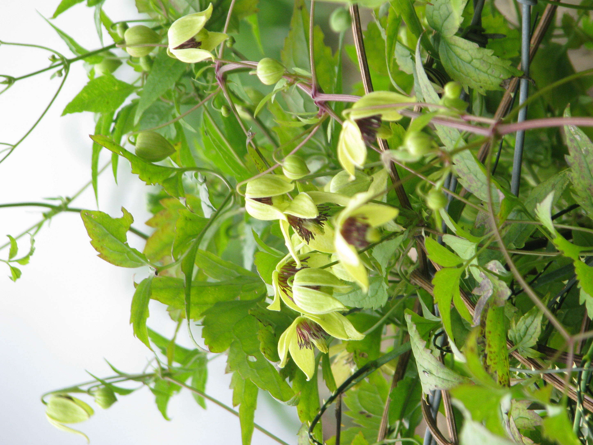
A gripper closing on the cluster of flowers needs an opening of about 5 cm.
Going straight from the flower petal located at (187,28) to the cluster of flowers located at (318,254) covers 12 cm.
